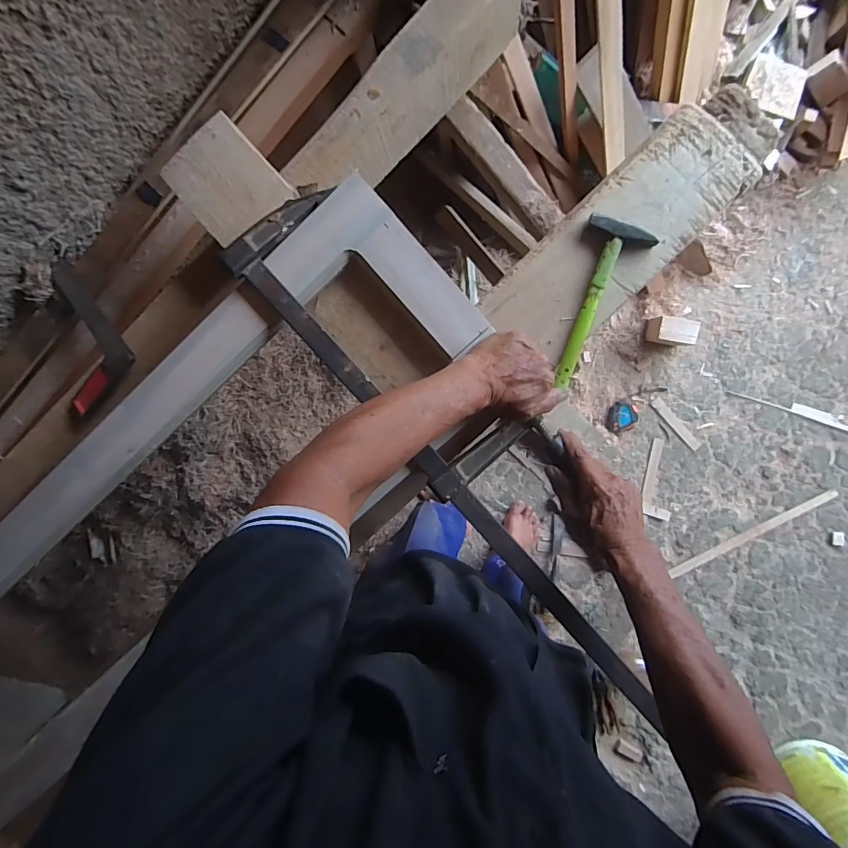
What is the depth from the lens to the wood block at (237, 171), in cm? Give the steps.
Edges: (188, 139), (262, 219)
Actual size across the line of sight ≈ 14.0 cm
Size in pixels = √((262 - 188)² + (219 - 139)²) = 109 px
Focal length ≈ 450 px
Depth = focal length · actual size / size in pixels = 450 · 14.0 / 109 = 57.8 cm
